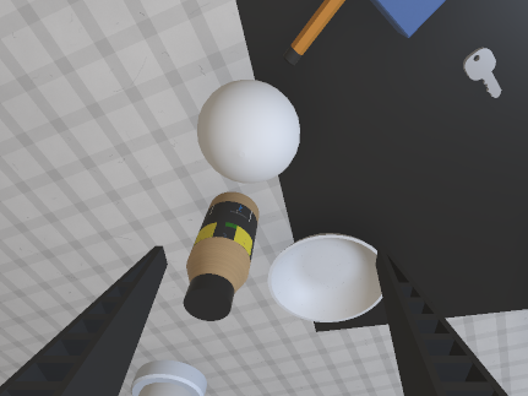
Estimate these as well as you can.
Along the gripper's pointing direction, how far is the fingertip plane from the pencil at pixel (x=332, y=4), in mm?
roughly 144 mm
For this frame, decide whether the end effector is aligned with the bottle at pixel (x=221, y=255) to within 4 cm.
no
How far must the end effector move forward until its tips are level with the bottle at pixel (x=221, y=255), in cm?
roughly 8.0 cm
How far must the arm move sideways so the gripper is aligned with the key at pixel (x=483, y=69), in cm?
13.5 cm to the right
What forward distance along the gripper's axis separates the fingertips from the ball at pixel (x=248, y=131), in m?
roughly 0.090 m
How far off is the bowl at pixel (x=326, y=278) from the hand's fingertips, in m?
roughly 0.225 m
